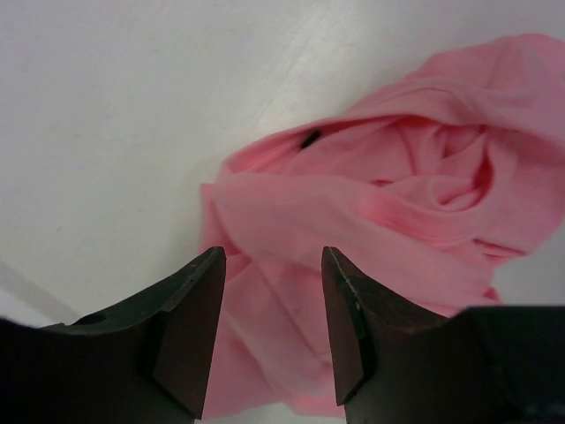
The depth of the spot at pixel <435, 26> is nine inches.
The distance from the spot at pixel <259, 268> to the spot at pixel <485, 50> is seven inches.
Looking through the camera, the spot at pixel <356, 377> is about three inches away.
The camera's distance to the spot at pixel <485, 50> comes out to eight inches.
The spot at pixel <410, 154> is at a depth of eight inches.
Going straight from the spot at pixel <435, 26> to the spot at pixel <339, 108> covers three inches.
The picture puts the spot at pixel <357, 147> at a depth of eight inches.
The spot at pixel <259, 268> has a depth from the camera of eight inches.
